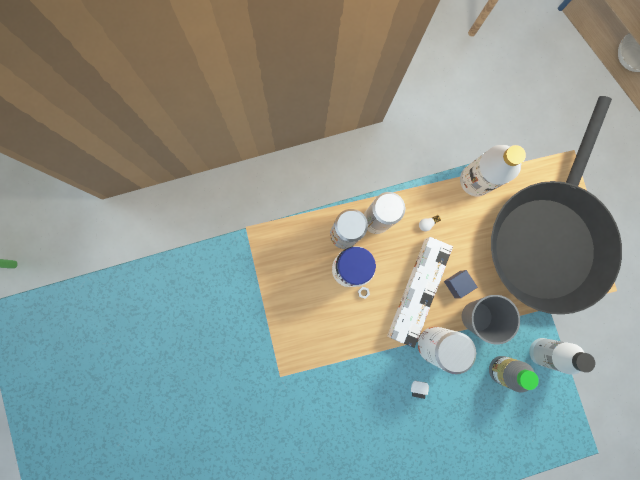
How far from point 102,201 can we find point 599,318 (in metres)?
1.75

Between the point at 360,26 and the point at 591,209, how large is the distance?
583mm

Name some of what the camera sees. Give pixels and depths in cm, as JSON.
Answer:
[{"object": "cup", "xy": [492, 319], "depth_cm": 87.5}]

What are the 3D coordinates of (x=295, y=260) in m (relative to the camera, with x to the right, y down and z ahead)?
(-0.045, 0.038, 0.881)

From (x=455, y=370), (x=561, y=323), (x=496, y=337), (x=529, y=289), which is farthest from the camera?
(x=561, y=323)

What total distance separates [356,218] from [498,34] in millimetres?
1364

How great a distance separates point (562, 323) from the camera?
5.405 ft

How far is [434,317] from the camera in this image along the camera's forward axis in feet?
2.89

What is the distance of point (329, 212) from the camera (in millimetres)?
893

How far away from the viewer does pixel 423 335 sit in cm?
85.1

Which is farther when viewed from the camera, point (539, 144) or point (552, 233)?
point (539, 144)

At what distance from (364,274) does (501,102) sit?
4.118ft

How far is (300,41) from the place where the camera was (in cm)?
98.9

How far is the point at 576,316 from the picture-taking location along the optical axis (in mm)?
1652

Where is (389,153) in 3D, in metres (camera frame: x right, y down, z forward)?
(0.245, -0.305, 1.689)

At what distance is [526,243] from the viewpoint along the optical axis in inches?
35.31

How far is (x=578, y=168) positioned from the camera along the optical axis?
869 millimetres

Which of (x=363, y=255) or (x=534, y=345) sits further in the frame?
(x=534, y=345)
